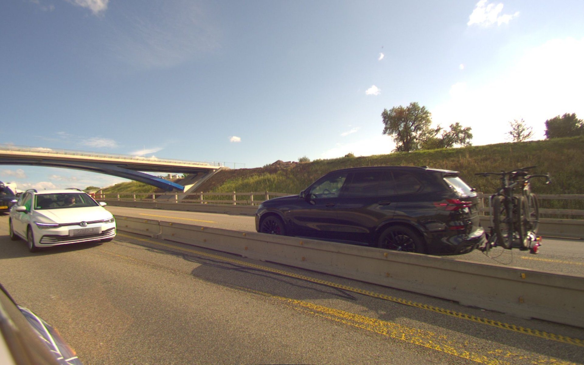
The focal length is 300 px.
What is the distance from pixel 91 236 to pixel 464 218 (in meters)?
8.77

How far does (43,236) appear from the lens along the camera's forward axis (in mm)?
7408

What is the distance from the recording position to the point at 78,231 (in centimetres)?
793

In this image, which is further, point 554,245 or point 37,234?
point 37,234

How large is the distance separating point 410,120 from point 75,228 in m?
64.7

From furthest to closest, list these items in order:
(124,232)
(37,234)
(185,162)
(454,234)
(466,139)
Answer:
(185,162) > (466,139) > (124,232) > (37,234) > (454,234)

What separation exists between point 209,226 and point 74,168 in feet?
219

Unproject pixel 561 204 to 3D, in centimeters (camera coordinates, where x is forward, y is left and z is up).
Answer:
(391, -353, -29)

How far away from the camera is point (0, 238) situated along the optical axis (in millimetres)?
9701

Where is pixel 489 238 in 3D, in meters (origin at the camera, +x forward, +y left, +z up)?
(4.28, -2.86, -0.78)

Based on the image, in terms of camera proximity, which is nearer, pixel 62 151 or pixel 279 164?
pixel 62 151

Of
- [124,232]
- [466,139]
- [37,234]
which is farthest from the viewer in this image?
[466,139]

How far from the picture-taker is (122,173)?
66134mm

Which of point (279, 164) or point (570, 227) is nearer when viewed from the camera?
point (570, 227)

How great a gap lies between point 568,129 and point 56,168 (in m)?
90.5

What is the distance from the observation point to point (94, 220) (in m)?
8.55

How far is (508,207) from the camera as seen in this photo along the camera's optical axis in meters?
4.07

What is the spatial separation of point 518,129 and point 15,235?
66027 millimetres

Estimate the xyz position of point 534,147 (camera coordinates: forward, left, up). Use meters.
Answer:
(40.25, -32.74, 4.31)

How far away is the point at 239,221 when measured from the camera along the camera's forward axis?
534 inches

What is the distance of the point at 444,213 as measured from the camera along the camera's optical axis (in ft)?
15.1

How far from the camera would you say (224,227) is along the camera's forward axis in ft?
36.8

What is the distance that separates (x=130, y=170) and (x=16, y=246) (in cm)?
7106
